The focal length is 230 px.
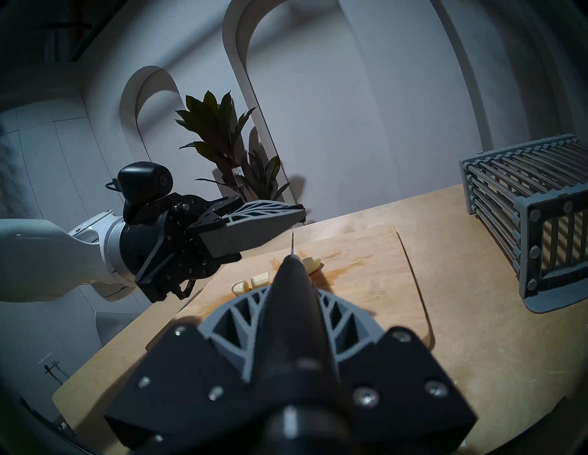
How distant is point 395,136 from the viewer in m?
1.263

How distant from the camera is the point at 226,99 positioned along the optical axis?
1244 mm

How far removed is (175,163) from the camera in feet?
6.670

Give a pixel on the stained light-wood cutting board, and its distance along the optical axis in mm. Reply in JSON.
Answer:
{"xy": [366, 273], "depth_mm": 268}

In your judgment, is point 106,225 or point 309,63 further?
point 309,63

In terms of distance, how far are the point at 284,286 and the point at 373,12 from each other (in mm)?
1629

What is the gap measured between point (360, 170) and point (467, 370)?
156.8 centimetres

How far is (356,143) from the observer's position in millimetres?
1506

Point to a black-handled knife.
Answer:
(294, 280)

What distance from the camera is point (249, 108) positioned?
1.474 m

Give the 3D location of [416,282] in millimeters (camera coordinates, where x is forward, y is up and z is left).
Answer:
(244, -62, -143)

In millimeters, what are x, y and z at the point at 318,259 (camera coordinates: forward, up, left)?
(340, -48, -41)

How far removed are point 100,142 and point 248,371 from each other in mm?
2939

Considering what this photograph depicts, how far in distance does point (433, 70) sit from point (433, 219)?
1.237m

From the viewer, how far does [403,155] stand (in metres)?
1.285

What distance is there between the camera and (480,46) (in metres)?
1.023

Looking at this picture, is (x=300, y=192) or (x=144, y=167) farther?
(x=300, y=192)

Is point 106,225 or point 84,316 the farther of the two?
point 84,316

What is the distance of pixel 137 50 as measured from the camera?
154.0cm
